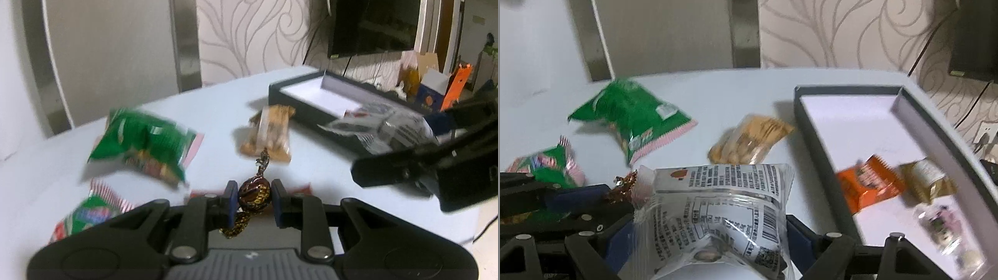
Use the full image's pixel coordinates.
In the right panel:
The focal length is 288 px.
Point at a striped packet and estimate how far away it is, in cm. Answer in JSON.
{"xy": [548, 165], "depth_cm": 25.3}
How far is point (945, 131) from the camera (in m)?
0.24
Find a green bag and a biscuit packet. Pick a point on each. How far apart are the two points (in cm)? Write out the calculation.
Green bag: pixel (630, 119), depth ≈ 29.9 cm
Biscuit packet: pixel (750, 141), depth ≈ 28.2 cm
Offset across the image ≈ 12.8 cm
Depth offset = 29.9 − 28.2 = 1.7 cm
Total distance = √(offset across the image² + depth offset²) = √(12.8² + 1.7²) = 12.9 cm
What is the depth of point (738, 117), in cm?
36.9
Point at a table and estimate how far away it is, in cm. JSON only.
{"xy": [750, 84], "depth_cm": 43.5}
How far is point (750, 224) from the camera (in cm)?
11.4
